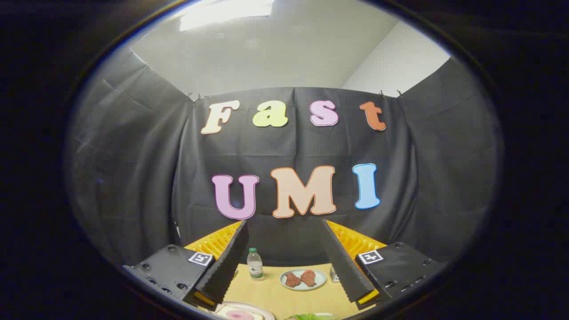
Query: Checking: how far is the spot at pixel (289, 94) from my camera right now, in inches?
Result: around 36.4 inches
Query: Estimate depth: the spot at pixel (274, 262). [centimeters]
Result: around 66.4 centimeters
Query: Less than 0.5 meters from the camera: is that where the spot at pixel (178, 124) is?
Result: no
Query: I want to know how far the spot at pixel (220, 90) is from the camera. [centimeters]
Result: around 169.1 centimeters
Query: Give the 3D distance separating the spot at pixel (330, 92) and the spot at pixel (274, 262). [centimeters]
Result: around 135.4 centimeters
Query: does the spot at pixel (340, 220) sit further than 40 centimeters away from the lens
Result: yes
